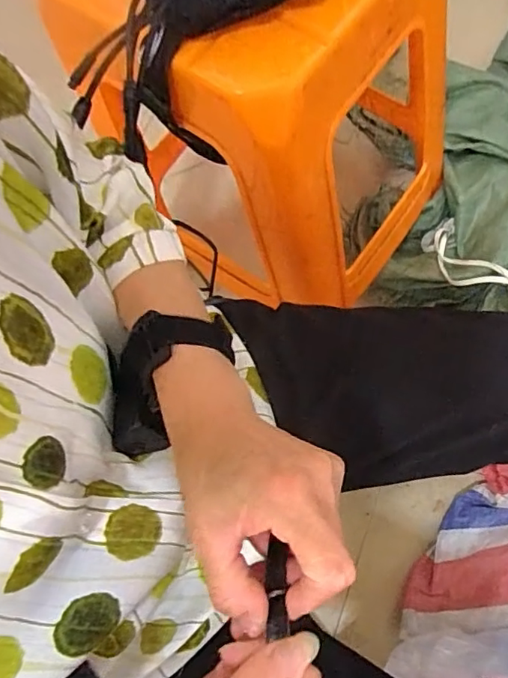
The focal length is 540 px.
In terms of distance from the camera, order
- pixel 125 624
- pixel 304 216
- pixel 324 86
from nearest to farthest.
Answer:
pixel 125 624 → pixel 324 86 → pixel 304 216

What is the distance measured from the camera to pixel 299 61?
0.460 m

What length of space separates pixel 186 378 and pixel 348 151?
30.55 inches

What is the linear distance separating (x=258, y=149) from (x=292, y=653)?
0.408 meters

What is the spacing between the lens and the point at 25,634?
0.300 metres

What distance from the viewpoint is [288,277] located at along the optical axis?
668 millimetres

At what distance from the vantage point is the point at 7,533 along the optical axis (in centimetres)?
27.7

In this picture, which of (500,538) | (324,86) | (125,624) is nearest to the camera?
(125,624)

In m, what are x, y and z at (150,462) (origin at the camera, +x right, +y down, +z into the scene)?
(-0.060, 0.081, 0.355)

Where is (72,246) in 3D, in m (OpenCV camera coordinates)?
(-0.090, -0.045, 0.316)

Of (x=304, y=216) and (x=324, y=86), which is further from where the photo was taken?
(x=304, y=216)

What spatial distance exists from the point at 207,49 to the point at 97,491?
35.5 centimetres

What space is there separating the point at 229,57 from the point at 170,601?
0.423 m

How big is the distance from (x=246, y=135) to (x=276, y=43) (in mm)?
74

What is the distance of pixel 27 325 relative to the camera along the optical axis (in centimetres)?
29.0

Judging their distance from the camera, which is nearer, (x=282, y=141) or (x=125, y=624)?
(x=125, y=624)

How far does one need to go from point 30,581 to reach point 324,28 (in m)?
0.448

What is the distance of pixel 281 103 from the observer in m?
0.468

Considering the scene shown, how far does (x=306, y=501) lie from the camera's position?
0.772ft

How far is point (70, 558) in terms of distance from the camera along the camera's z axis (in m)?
0.324

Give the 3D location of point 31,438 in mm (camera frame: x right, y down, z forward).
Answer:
(-100, 50, 278)

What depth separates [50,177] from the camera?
31.5cm

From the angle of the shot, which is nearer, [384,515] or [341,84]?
[341,84]
